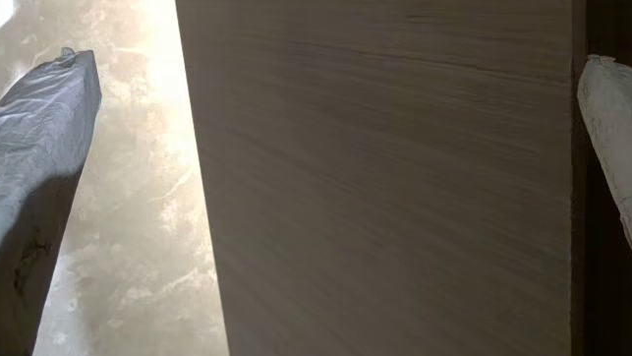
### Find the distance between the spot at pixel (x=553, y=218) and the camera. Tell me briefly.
163 mm from the camera.

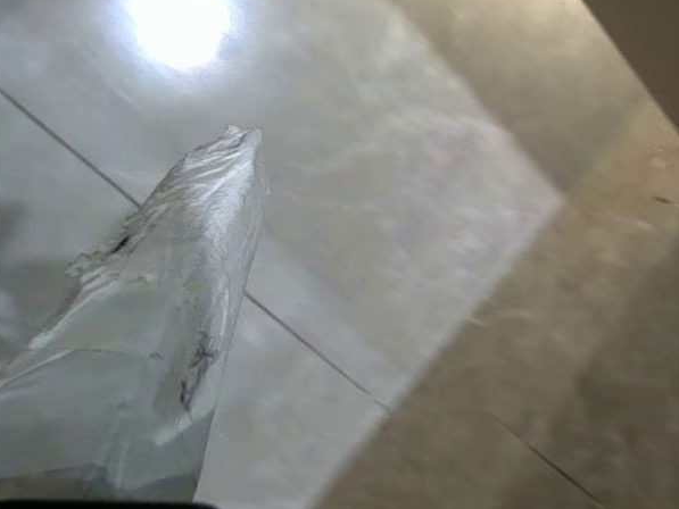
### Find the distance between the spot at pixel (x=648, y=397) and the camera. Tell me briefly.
604 mm from the camera.

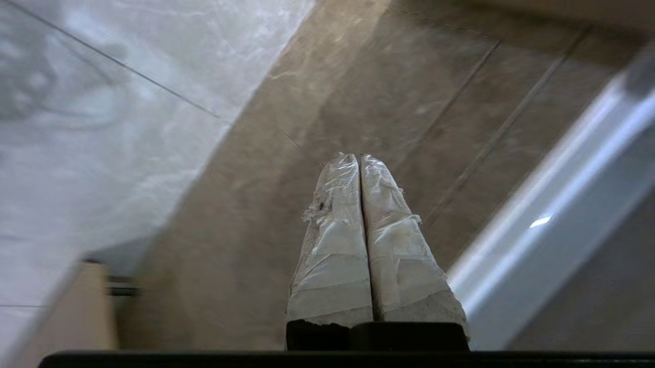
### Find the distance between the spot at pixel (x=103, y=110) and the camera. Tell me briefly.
629 mm from the camera.

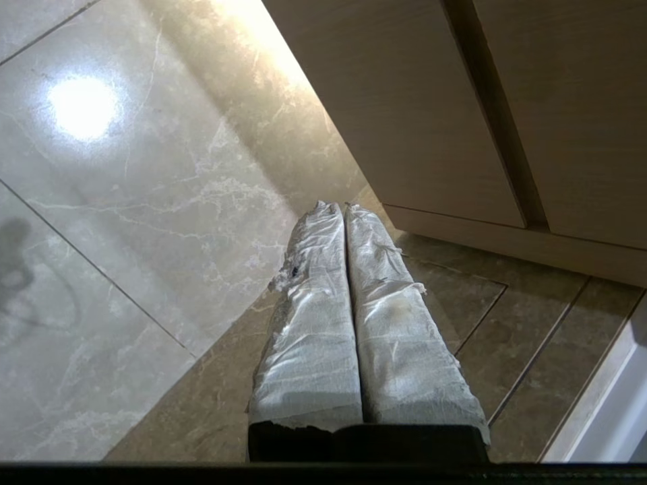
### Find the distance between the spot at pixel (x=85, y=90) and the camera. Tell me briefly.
658 mm from the camera.

